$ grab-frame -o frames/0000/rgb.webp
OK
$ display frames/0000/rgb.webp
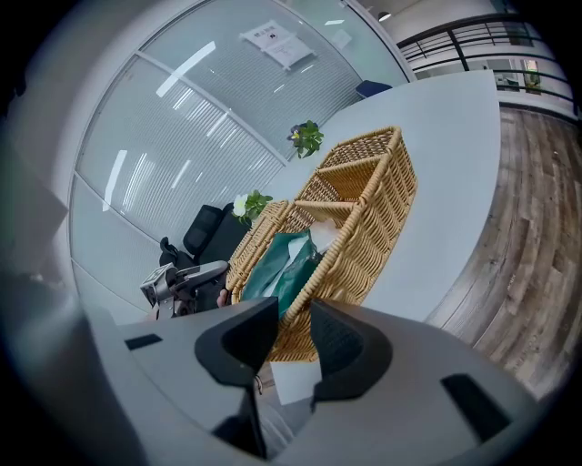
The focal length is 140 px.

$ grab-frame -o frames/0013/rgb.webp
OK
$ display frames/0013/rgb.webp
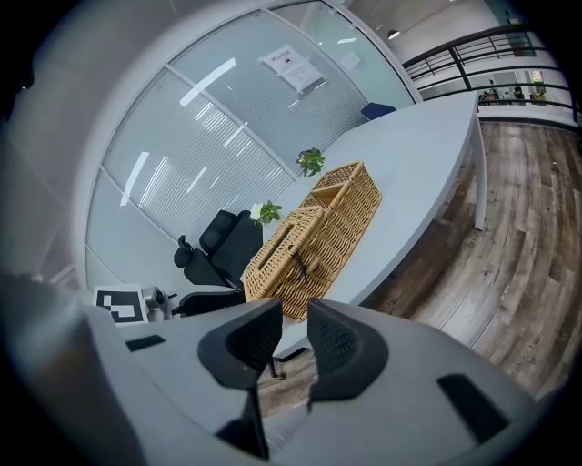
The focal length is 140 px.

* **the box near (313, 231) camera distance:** 20 centimetres
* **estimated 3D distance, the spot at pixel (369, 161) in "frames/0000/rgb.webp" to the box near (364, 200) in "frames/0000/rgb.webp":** 6 centimetres
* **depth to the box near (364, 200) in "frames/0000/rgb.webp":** 11 centimetres
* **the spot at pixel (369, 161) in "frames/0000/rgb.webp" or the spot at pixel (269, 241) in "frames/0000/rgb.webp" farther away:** the spot at pixel (269, 241) in "frames/0000/rgb.webp"
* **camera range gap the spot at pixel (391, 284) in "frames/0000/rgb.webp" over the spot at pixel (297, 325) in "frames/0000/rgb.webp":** 2 centimetres
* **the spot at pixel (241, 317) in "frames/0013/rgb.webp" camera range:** 7 centimetres
